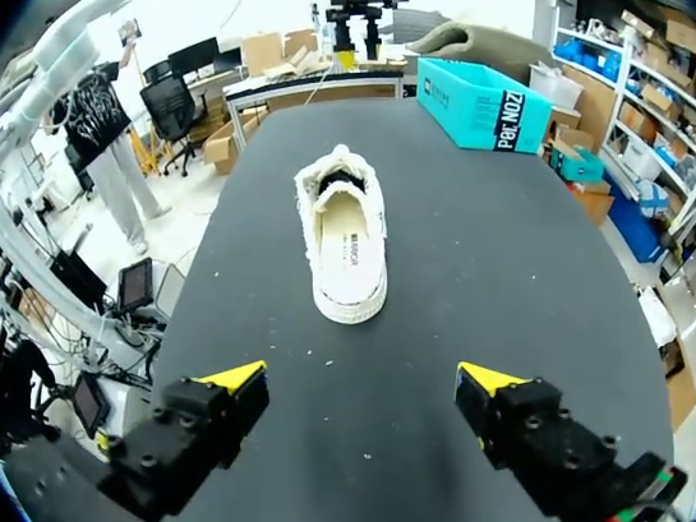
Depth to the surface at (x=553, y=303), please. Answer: 25.5 centimetres
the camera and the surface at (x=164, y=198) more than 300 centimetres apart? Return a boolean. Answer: false
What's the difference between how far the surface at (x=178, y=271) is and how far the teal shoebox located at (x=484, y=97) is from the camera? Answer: 62.7 centimetres
